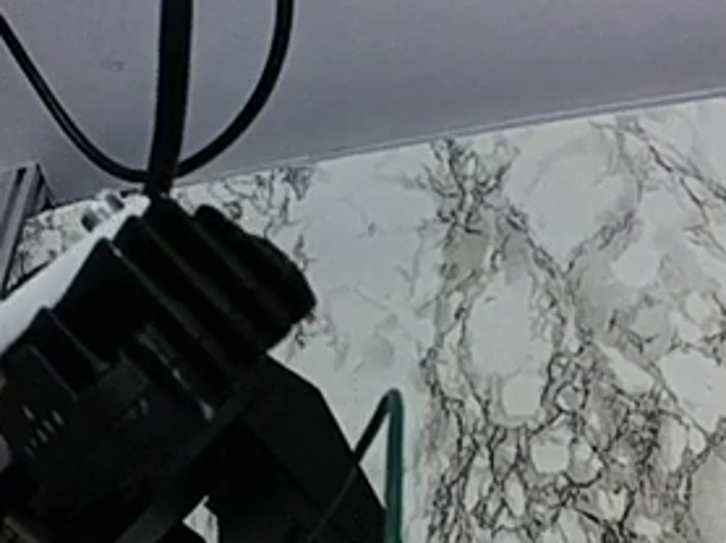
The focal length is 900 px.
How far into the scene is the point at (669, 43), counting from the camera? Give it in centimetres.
I'd say 71.7 centimetres.
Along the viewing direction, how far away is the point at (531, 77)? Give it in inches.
Close to 28.9 inches.
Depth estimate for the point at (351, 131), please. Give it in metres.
0.759 metres or so.
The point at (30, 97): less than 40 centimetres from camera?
no
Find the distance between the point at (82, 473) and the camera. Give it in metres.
Estimated at 0.109 metres.
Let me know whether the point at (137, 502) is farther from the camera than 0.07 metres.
yes
